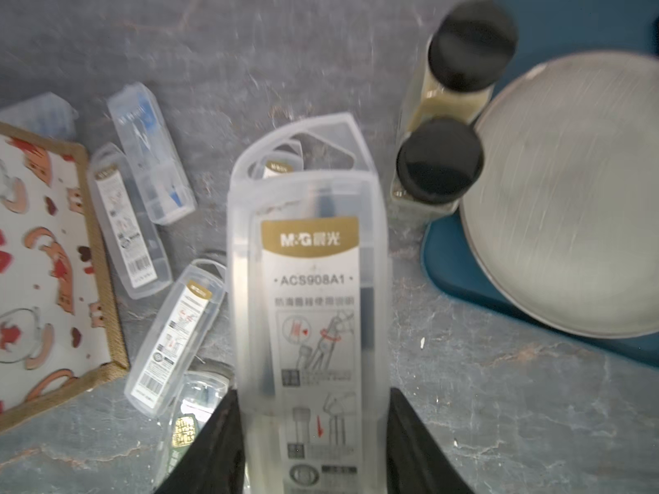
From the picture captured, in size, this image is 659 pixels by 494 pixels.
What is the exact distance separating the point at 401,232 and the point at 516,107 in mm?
130

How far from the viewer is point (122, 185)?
0.251m

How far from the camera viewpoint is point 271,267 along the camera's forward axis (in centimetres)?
7.1

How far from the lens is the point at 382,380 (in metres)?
0.079

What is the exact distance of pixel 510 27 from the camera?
151 mm

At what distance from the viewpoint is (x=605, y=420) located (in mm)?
240

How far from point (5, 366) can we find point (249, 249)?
232 mm

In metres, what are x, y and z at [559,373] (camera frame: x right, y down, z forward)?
(0.191, 0.099, 0.243)

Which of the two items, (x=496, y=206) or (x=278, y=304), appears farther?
(x=496, y=206)

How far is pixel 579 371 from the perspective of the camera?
0.243 m

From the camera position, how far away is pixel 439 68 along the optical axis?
0.160 m

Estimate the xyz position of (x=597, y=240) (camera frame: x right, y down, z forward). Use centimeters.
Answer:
(21.4, -0.5, 23.5)

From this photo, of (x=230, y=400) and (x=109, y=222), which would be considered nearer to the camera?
(x=230, y=400)

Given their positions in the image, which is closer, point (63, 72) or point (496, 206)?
point (496, 206)

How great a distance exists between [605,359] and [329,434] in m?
0.282

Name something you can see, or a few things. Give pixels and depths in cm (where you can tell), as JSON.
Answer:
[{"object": "clear plastic compass set case", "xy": [309, 278]}, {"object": "steel plate", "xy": [585, 192], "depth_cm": 23.8}]

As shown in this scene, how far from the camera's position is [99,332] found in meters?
0.250

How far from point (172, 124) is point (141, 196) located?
0.076m
